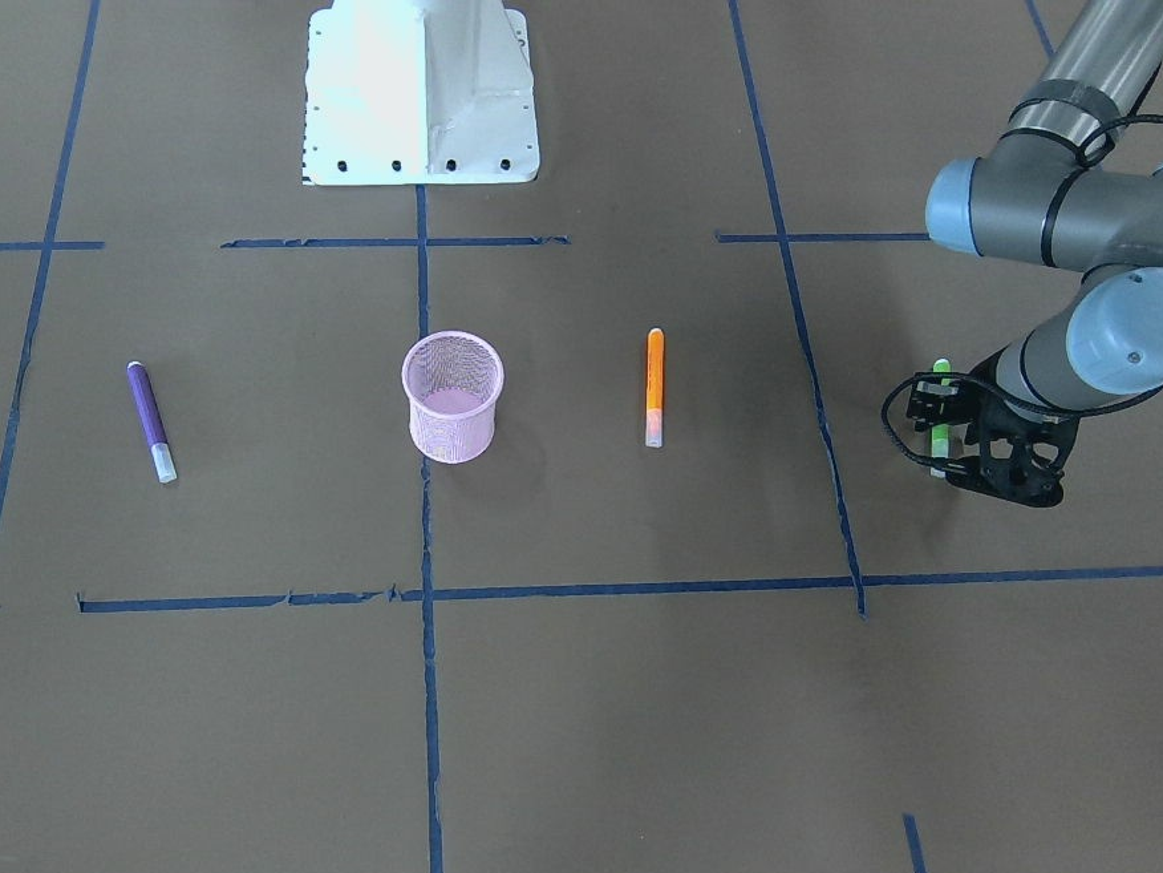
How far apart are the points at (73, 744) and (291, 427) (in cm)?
34.0
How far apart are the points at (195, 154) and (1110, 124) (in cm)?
88.1
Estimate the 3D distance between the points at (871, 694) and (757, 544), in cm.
16.6
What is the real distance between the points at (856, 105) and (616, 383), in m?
0.511
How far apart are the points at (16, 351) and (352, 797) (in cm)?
55.8
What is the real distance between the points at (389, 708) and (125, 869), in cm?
24.1
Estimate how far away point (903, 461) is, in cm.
91.6
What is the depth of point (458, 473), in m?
0.885
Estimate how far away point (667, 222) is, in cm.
101.9
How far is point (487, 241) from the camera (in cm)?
100.9
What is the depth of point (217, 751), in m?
0.774
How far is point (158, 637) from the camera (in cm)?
81.0
